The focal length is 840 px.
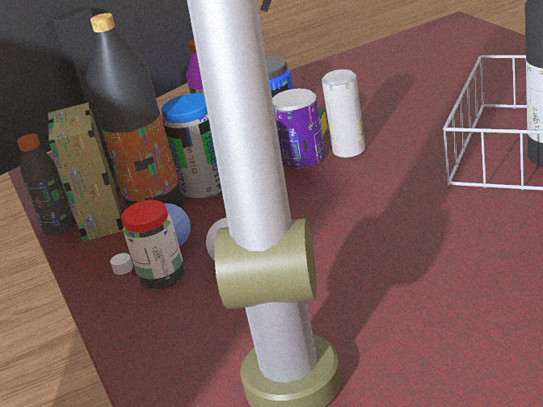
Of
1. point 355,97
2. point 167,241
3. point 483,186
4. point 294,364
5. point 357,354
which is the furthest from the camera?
point 355,97

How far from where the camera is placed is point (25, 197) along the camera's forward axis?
4.664 ft

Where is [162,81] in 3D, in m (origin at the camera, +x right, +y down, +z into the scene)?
(-0.191, -0.215, 1.481)

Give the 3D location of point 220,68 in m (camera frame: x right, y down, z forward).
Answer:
(-0.046, -0.120, 0.748)

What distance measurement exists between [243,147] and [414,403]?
1.072 ft

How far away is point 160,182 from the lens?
4.097 feet

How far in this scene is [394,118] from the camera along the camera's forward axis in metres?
1.435

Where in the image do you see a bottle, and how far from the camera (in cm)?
(130, 118), 118.7 cm

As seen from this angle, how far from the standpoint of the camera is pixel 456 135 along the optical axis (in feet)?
4.413

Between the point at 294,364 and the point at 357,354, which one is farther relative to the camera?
the point at 357,354

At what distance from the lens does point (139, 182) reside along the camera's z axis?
123.9 cm

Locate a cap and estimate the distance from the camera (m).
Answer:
[121, 263], 1.162 m

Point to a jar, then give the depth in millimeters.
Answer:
[191, 145], 1257 millimeters

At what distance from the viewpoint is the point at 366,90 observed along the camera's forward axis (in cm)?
155.4

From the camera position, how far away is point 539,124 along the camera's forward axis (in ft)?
3.893

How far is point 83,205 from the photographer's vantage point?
4.049ft

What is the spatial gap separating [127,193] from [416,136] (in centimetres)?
47.3

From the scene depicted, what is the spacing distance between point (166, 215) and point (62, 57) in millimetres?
402

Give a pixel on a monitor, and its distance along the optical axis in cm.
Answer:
(26, 73), 130.2 cm

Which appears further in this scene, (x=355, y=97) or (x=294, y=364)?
(x=355, y=97)

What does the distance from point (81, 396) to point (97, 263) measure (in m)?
1.160
